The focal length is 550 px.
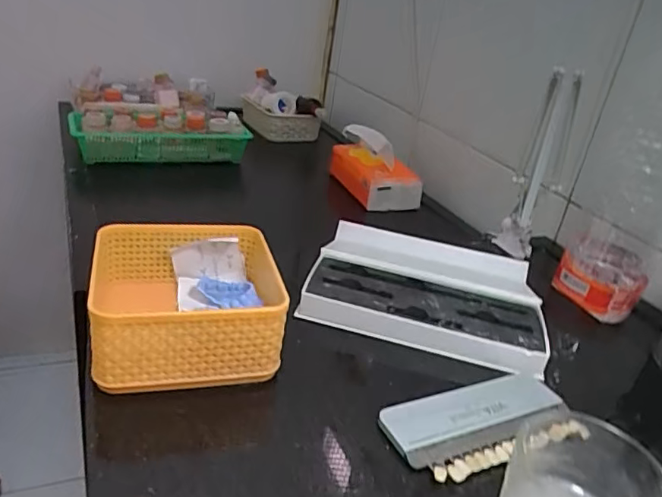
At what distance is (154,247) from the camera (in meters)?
0.458

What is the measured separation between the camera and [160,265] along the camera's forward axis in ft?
1.531

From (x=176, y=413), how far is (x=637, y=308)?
487 mm

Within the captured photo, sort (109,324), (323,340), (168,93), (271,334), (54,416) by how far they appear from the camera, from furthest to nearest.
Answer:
1. (54,416)
2. (168,93)
3. (323,340)
4. (271,334)
5. (109,324)

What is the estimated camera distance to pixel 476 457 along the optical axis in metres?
0.356

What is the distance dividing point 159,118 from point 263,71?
12.72 inches

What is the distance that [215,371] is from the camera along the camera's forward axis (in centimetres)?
38.1

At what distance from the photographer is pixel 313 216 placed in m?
1.118

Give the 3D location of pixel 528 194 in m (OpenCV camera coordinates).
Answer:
(0.233, -0.064, 0.648)

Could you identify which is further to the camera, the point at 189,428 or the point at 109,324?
the point at 189,428

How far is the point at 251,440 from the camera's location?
1.347ft

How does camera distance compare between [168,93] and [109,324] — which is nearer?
[109,324]

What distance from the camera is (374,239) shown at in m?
0.618

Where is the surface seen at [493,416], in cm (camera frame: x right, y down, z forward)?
(11.7, 12.0, 39.4)

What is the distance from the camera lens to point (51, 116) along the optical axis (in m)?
1.232

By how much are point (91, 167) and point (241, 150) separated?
0.838 feet

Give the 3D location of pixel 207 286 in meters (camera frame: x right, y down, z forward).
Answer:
(-0.100, 0.031, 0.446)

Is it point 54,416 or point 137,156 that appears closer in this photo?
point 137,156

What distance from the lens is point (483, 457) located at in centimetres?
35.6

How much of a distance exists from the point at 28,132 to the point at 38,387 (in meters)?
0.658

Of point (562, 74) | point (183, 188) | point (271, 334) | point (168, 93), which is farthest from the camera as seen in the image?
point (168, 93)

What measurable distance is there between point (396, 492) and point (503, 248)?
1.432 feet

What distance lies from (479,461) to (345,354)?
0.162m
